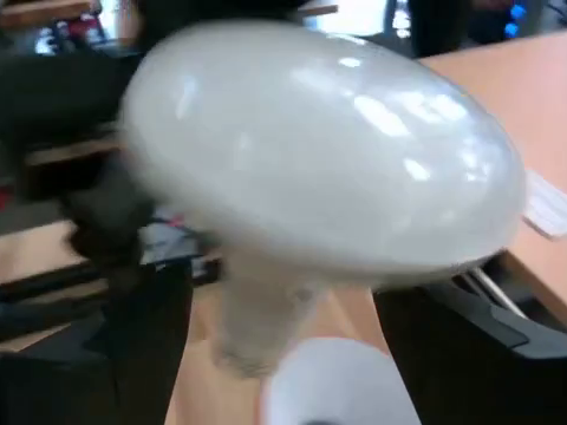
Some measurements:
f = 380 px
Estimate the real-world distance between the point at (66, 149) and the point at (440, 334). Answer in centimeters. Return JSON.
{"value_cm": 12.2}
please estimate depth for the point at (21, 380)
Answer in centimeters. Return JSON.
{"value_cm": 3.8}
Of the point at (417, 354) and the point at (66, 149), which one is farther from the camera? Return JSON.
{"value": "point at (66, 149)"}
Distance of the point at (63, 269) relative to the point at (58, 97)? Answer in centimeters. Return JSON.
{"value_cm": 44.1}
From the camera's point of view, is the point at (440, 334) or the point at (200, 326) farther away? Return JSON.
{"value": "point at (200, 326)"}
